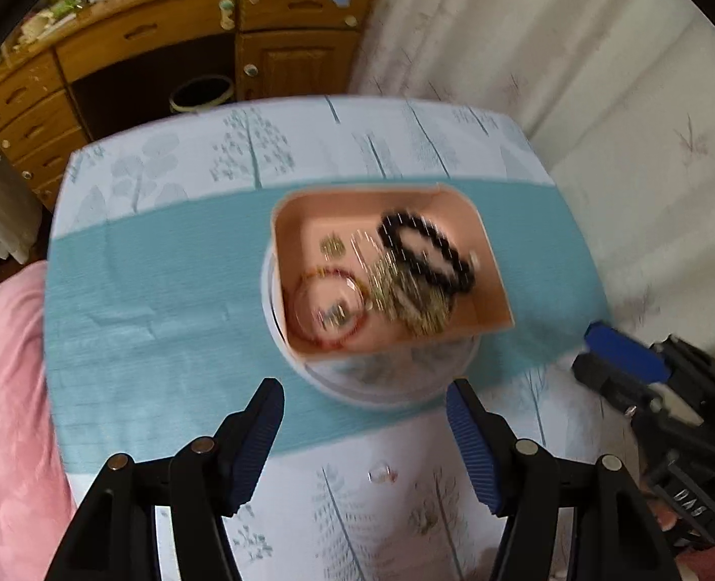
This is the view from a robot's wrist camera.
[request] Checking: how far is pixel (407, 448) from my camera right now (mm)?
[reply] That's 224 mm.
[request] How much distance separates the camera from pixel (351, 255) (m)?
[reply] It's about 0.267 m away.
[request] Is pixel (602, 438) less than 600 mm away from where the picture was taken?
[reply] yes
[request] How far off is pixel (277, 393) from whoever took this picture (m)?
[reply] 0.109 m.
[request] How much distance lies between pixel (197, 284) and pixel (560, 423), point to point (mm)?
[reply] About 380 mm apart.
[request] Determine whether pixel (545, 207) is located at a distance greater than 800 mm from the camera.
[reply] no
